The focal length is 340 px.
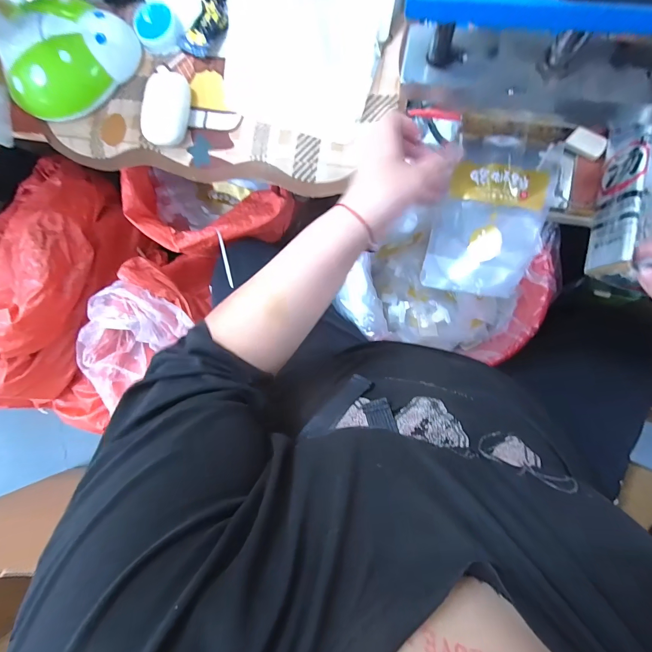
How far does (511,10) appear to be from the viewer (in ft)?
0.644

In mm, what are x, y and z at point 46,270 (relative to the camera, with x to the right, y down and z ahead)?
(-507, -101, 621)

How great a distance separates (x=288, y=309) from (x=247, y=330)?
0.144 feet

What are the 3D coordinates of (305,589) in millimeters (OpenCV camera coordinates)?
(-9, 125, 162)

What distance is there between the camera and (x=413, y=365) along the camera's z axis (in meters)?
0.498

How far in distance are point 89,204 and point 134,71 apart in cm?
30.3

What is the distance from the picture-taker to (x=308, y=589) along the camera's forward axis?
0.532 feet

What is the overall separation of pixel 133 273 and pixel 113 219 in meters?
0.220

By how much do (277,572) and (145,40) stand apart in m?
0.627

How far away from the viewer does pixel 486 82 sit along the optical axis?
0.284m

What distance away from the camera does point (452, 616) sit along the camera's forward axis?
0.172 metres

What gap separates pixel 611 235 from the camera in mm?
357

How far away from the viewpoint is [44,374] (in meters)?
0.737

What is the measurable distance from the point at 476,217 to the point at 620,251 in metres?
0.146

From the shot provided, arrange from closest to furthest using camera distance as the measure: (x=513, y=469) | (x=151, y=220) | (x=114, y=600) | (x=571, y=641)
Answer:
(x=114, y=600) → (x=571, y=641) → (x=513, y=469) → (x=151, y=220)

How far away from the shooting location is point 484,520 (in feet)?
0.700

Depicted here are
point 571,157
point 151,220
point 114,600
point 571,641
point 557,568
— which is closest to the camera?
point 114,600

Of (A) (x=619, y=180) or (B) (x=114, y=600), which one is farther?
(A) (x=619, y=180)

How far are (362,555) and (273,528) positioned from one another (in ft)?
0.163

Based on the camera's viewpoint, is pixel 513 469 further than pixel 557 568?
Yes

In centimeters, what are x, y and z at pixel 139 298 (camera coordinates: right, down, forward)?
(-30.9, -4.6, 56.8)

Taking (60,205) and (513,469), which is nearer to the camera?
(513,469)

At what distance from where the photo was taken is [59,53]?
424mm
